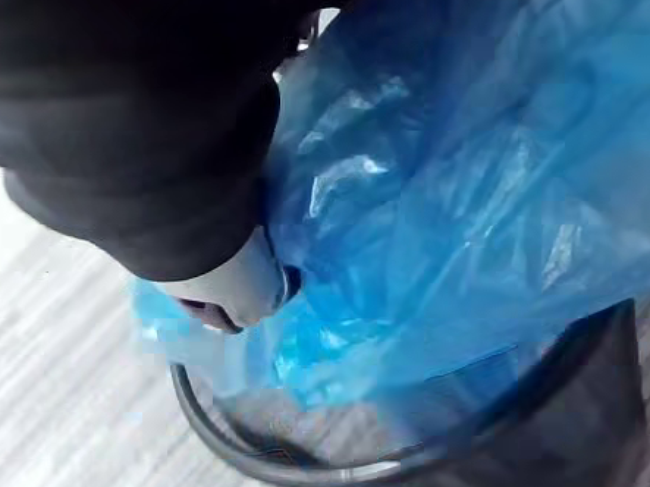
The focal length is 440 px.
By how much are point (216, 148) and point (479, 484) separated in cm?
20.1

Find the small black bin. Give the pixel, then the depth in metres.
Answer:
(552, 465), 0.205 metres

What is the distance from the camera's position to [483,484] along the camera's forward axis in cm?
20.1

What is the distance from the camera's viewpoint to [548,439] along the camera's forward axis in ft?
0.630

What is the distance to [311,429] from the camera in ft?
0.541

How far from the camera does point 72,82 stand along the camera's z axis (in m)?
0.044

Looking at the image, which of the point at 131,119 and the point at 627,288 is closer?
the point at 131,119

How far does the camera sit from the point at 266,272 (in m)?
0.093

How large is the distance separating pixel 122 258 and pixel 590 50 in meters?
0.086

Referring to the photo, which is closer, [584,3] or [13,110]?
[13,110]

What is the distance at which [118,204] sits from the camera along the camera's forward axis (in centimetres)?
6.1

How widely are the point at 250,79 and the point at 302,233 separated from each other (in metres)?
0.040

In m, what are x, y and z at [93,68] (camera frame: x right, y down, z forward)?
(-0.024, -0.018, 0.044)

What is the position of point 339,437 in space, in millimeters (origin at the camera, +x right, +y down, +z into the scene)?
(5, 68, 159)

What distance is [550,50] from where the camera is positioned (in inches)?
2.94

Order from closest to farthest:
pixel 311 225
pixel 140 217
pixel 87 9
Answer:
pixel 87 9 < pixel 140 217 < pixel 311 225

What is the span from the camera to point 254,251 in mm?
89
